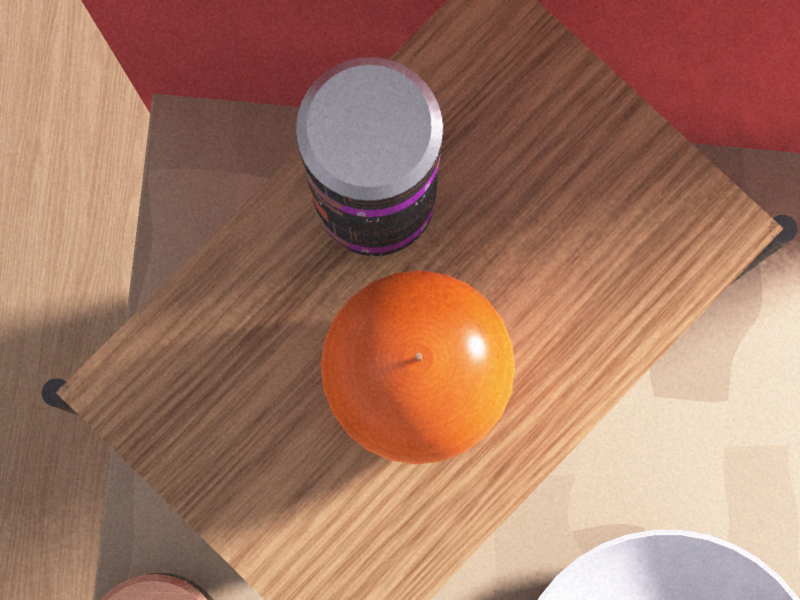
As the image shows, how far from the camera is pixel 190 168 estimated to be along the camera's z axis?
108.5cm

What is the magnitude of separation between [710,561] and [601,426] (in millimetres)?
108

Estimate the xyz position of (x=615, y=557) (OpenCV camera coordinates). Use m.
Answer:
(0.132, 0.158, 1.022)

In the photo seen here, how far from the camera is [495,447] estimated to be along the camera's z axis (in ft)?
2.353

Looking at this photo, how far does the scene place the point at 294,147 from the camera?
42.81 inches

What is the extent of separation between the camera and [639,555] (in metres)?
1.026

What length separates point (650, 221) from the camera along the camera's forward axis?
0.731m

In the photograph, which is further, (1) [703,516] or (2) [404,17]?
(1) [703,516]

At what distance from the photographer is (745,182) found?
1.084 meters

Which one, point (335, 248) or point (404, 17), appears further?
point (404, 17)

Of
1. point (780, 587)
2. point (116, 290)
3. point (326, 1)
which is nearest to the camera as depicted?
point (326, 1)

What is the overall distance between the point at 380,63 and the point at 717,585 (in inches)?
21.38

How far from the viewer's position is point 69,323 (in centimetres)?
199.9

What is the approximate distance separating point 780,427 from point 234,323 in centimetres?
46.7

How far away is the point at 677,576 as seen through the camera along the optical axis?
3.399 feet

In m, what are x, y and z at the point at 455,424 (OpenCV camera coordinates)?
(0.022, 0.049, 0.656)

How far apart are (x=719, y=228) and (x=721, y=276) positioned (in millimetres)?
21
